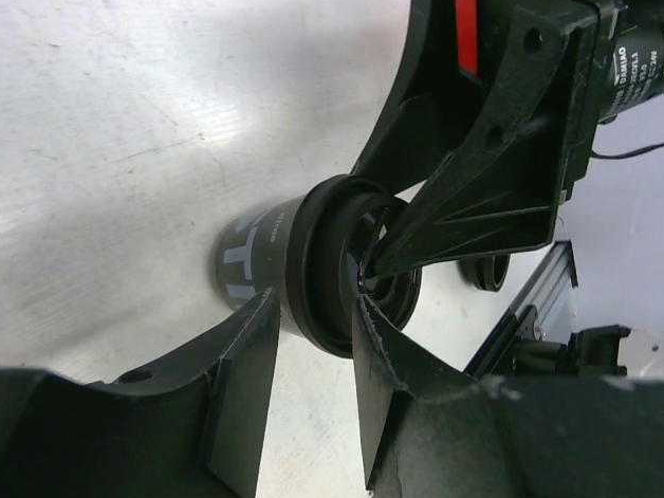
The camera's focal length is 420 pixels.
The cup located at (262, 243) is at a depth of 20.4 cm.
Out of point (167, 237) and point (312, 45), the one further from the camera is point (312, 45).
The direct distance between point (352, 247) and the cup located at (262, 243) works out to 4.9 cm.
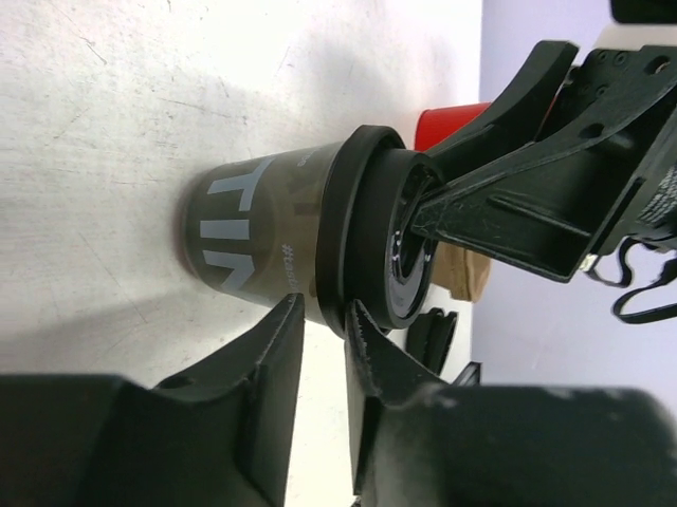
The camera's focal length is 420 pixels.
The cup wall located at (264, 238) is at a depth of 16.2 cm.
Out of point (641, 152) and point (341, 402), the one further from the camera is point (341, 402).
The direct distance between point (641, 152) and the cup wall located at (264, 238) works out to 15.5 cm.
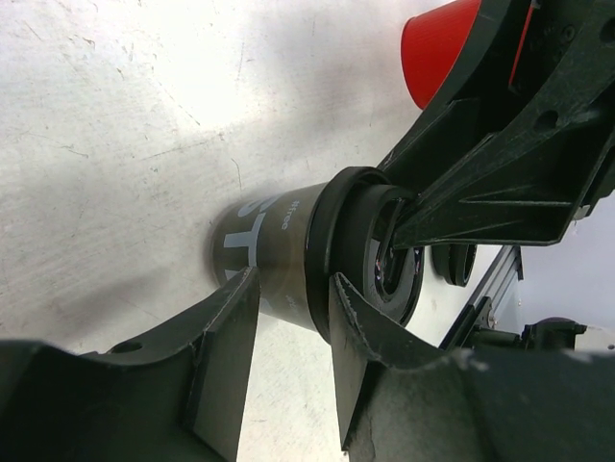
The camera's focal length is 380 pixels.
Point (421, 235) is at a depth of 17.9 cm.
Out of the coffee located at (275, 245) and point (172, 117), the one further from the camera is point (172, 117).
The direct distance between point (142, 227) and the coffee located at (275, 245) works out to 7.4 cm.
